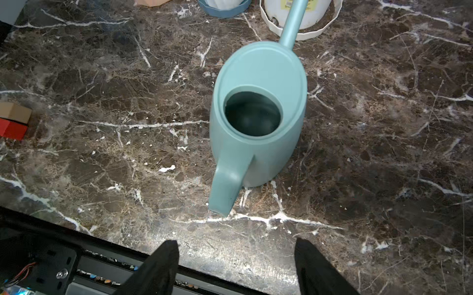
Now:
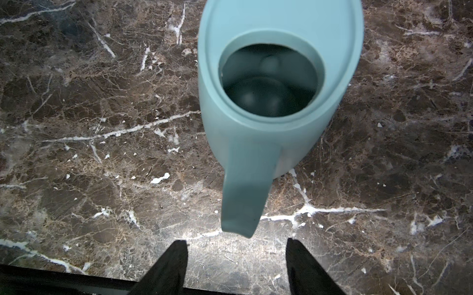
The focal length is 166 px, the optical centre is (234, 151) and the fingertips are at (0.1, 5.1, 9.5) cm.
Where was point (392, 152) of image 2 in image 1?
[356, 183]
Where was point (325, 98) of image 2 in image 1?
[282, 129]
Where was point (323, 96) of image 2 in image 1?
[280, 128]
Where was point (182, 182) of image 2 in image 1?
[184, 175]
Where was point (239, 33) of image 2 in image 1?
[241, 84]
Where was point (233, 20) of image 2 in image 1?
[238, 76]
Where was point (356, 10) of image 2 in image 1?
[304, 84]
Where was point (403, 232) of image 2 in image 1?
[355, 249]
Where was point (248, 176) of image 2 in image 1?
[228, 171]
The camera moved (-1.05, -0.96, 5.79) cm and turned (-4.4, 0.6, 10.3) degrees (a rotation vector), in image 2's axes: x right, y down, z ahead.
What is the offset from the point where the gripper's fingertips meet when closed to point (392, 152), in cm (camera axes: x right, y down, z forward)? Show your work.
Match in image 1: (356, 183)
Lens distortion: small
With the camera's turn undone = (356, 183) rotated by (4.4, -0.6, -10.3) degrees = (355, 148)
Disparity in x = 355 - 392 = -37 px
Pixels from centre = 355 - 234 = 121 px
Depth = (focal length * move right - pixels from centre * move ahead) / disparity = (166 * (-1.05) - 121 * 5.79) / (-37) = (-174.3 - 700.59) / (-37) = -874.89 / (-37) = 23.6 cm
Right of the camera = (x - centre x) * depth / focal length = (392 - 234) * 23.6 / 166 = 22.5 cm
Down from the camera = (y - centre y) * depth / focal length = (152 - 151) * 23.6 / 166 = 0.1 cm
Offset = (right, down, depth) - fingertips = (22.5, 0.1, 23.6) - (0.1, 5.1, 9.5) = (22.4, -5.0, 14.1) cm
Between the fingers? no
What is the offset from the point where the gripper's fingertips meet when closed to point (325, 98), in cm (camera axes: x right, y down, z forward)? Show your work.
Match in image 1: (282, 129)
Lens distortion: small
With the camera's turn undone = (282, 129) rotated by (4.4, -0.6, -10.3) degrees = (275, 108)
Disparity in x = 275 - 325 = -50 px
Pixels from centre = 275 - 234 = 41 px
Depth = (focal length * move right - pixels from centre * move ahead) / disparity = (166 * (-1.05) - 41 * 5.79) / (-50) = (-174.3 - 237.39) / (-50) = -411.69 / (-50) = 8.2 cm
Right of the camera = (x - centre x) * depth / focal length = (325 - 234) * 8.2 / 166 = 4.5 cm
Down from the camera = (y - centre y) * depth / focal length = (98 - 151) * 8.2 / 166 = -2.6 cm
Offset = (right, down, depth) - fingertips = (4.5, -2.6, 8.2) - (0.1, 5.1, 9.5) = (4.4, -7.7, -1.3) cm
Between the fingers? no
